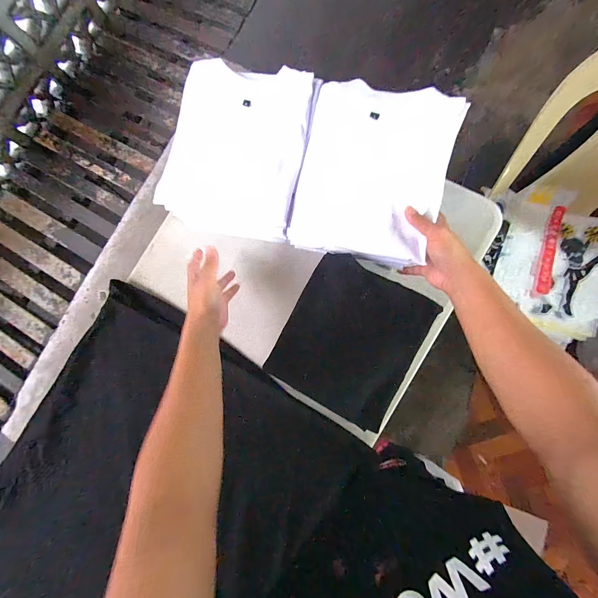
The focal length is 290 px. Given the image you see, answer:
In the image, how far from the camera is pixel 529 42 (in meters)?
1.358

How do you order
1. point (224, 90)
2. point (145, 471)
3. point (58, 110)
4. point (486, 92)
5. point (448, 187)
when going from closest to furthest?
point (145, 471) → point (224, 90) → point (448, 187) → point (486, 92) → point (58, 110)

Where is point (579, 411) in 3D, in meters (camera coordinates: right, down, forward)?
(0.285, 0.114, 0.290)

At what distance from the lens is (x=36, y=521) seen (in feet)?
1.950

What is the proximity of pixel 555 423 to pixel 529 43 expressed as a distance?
1919mm

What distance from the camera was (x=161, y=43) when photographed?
5.725ft

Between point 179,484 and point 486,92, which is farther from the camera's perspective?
point 486,92

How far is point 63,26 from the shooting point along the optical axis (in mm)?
1626

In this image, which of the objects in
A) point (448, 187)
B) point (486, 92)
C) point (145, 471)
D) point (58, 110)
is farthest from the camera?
point (58, 110)

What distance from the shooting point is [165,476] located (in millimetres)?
308

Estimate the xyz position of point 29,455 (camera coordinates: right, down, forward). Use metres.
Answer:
(-0.562, 0.325, 0.595)

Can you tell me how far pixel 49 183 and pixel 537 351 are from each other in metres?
2.404

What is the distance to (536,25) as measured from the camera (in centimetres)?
134.3

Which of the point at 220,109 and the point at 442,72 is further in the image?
the point at 442,72

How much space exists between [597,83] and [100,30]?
2526 mm

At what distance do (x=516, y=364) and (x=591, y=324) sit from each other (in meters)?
0.666

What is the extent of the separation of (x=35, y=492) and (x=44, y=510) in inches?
1.83

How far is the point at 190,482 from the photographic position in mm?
310

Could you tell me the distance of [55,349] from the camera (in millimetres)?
1604

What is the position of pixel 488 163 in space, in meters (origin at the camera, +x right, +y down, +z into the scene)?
(0.950, -0.679, 1.433)

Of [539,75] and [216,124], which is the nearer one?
[216,124]

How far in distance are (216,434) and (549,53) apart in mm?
2173

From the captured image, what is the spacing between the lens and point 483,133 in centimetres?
140.2
